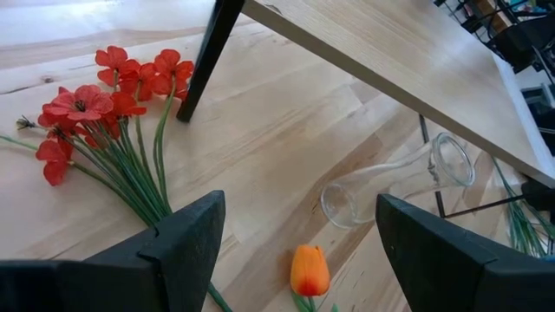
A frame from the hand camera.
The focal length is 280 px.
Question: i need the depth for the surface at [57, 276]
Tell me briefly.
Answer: The surface at [57, 276] lies at roughly 1.4 inches from the camera.

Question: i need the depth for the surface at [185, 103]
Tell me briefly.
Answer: The surface at [185, 103] lies at roughly 10.1 inches from the camera.

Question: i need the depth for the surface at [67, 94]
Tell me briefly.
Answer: The surface at [67, 94] lies at roughly 7.7 inches from the camera.

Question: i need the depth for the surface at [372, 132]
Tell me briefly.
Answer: The surface at [372, 132] lies at roughly 16.8 inches from the camera.

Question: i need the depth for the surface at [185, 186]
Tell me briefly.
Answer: The surface at [185, 186] lies at roughly 10.0 inches from the camera.

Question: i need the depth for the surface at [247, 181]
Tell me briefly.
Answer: The surface at [247, 181] lies at roughly 11.4 inches from the camera.

